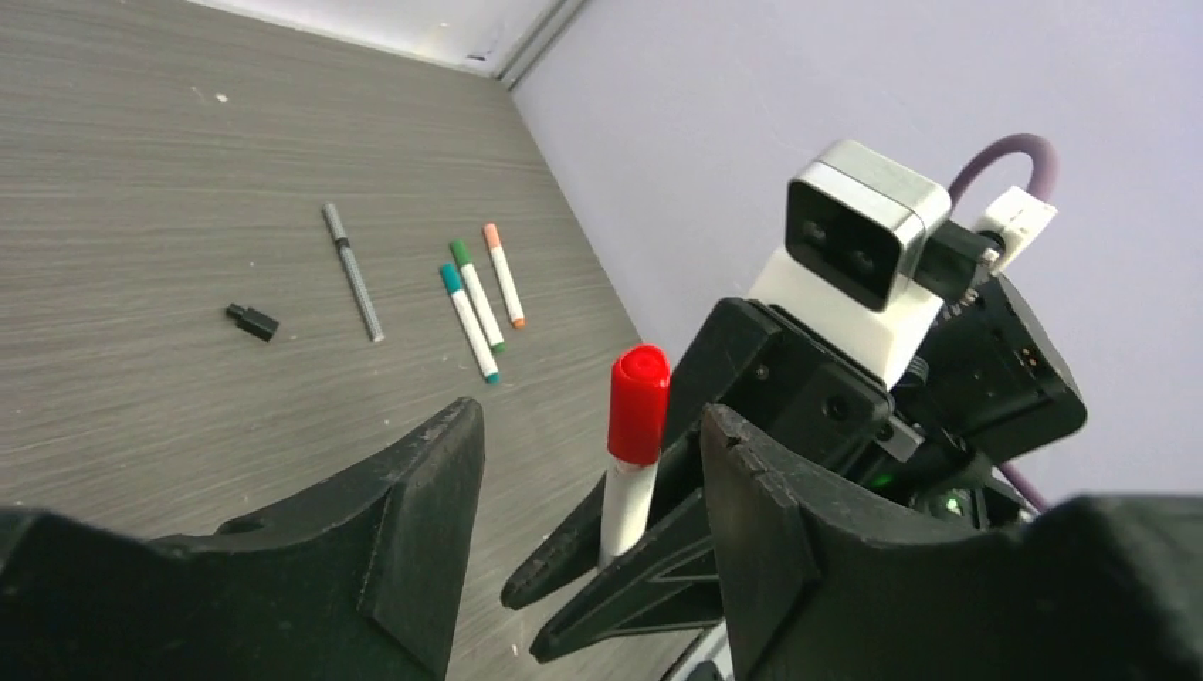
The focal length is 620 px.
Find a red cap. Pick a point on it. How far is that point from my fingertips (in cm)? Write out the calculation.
Where the fingertips would meet: at (591, 418), depth ≈ 14.9 cm
Red cap: at (639, 405), depth ≈ 13.0 cm
Ahead = object depth - fingertip depth = 13.0 - 14.9 = -1.9 cm
Right of the fingertips ≈ 1.0 cm
Down from the fingertips ≈ -0.5 cm
Distance = √(ahead² + right² + down²) = √((-1.9)² + 1.0² + (-0.5)²) = 2.2 cm
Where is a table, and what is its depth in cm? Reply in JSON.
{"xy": [142, 170], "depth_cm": 42.5}
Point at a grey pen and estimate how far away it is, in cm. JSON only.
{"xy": [352, 270], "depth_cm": 50.2}
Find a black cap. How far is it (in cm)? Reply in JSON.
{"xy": [253, 322], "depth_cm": 41.9}
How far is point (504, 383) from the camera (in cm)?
56.8
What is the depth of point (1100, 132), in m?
0.51
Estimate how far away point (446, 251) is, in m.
0.60
